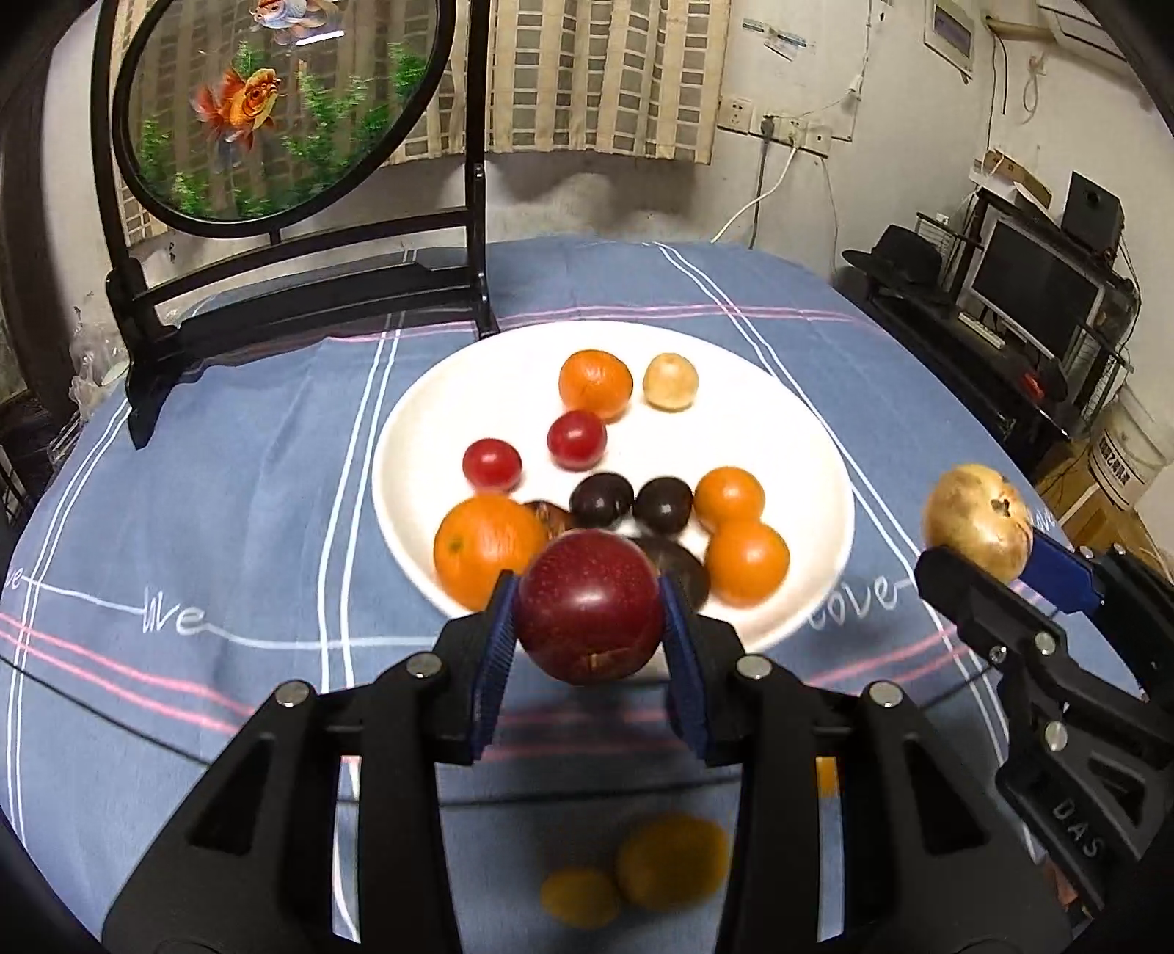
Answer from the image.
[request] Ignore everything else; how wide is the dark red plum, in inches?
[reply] 1.4 inches
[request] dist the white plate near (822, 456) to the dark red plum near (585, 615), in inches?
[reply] 8.0 inches
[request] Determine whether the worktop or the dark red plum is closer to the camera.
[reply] The dark red plum
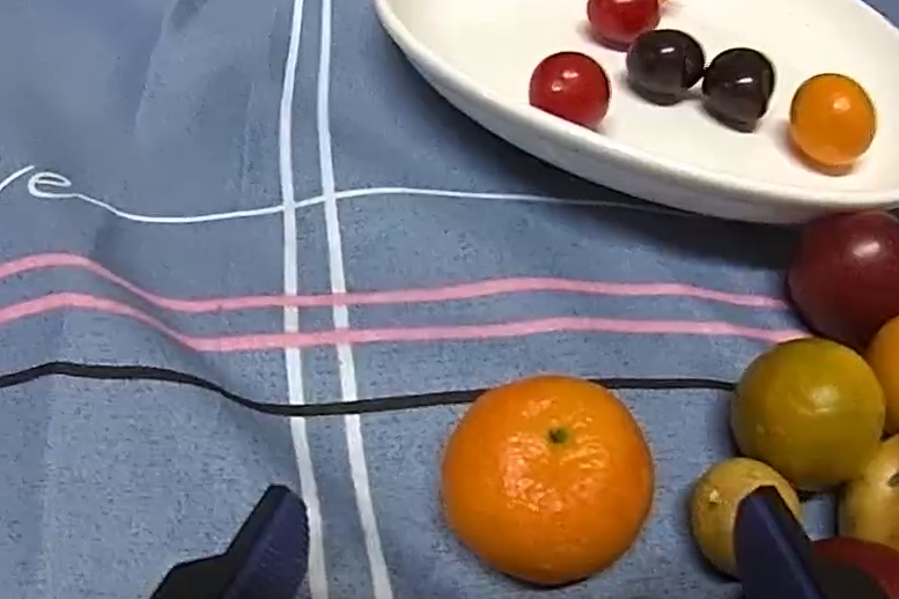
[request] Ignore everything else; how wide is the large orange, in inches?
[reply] 1.7 inches
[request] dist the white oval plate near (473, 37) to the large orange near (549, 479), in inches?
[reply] 8.0 inches
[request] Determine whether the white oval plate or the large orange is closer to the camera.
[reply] The large orange
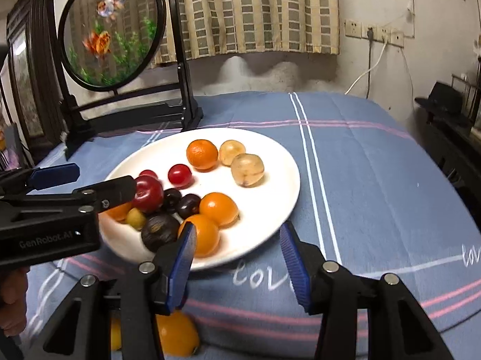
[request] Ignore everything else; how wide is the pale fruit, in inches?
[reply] 1.6 inches
